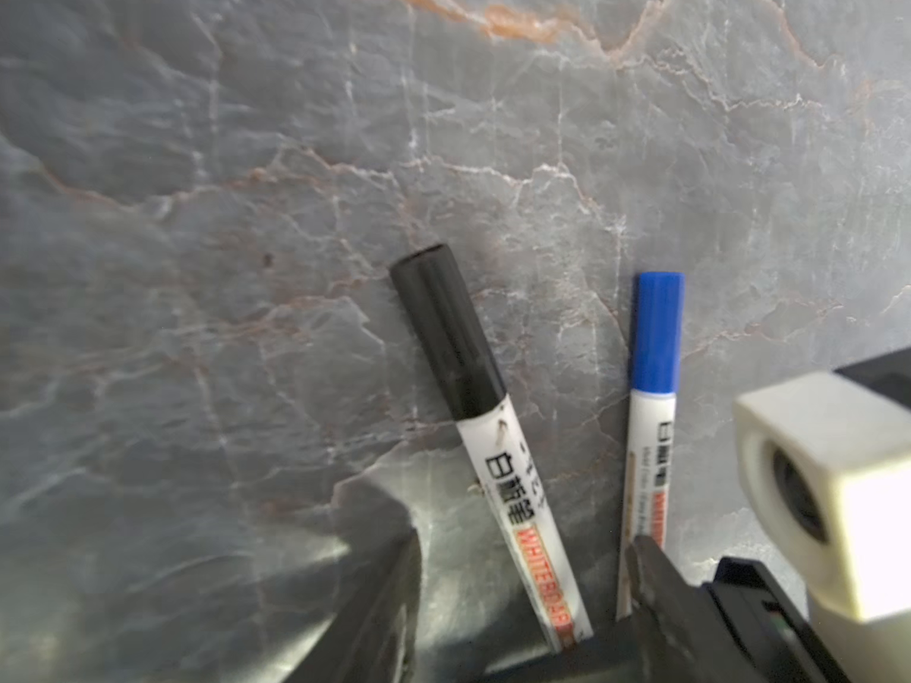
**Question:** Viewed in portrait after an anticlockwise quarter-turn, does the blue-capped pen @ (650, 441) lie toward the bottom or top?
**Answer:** top

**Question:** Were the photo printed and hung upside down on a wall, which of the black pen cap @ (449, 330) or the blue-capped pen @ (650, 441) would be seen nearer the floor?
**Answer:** the black pen cap

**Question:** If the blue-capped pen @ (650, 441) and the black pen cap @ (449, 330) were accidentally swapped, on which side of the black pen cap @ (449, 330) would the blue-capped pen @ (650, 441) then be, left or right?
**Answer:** left

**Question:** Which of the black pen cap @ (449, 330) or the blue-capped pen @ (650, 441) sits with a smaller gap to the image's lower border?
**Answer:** the blue-capped pen

